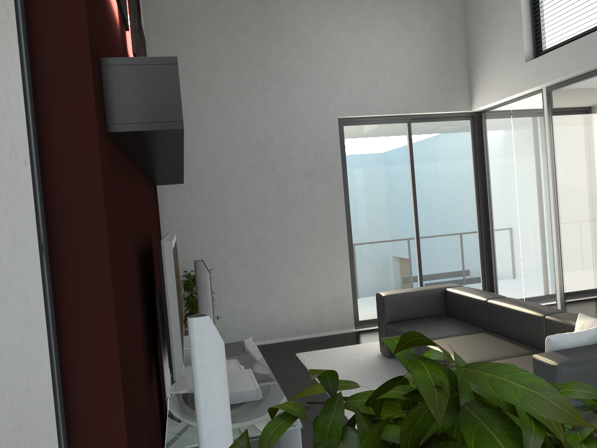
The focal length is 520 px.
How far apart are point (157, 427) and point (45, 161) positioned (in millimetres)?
1994

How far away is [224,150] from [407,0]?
120 inches

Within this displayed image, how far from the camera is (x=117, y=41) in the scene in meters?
2.86

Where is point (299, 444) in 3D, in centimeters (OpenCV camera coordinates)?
(0, 121, 284)

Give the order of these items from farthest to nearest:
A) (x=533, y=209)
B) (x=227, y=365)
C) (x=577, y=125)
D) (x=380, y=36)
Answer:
(x=380, y=36) → (x=533, y=209) → (x=577, y=125) → (x=227, y=365)

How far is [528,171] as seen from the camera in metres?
6.08

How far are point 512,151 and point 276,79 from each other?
3015mm

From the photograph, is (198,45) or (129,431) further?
(198,45)

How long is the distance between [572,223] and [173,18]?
4983 millimetres

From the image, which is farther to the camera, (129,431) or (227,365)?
(227,365)

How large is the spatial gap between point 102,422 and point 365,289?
506 centimetres

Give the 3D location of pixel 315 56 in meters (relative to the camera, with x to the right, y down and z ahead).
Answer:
(0.20, -2.06, 6.38)

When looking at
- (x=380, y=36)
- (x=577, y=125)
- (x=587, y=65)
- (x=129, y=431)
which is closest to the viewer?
(x=129, y=431)

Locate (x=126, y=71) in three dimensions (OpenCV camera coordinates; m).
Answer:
(-0.70, -0.62, 2.10)

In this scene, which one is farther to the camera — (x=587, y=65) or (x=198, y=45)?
(x=198, y=45)

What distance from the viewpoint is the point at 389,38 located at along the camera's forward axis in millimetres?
6584

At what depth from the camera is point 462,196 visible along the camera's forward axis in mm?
6974

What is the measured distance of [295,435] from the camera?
285cm

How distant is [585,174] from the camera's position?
5.22m

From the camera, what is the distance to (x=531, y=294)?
245 inches

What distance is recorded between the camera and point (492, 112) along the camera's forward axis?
263 inches

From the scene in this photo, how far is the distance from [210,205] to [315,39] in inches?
94.9

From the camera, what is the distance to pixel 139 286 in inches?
112
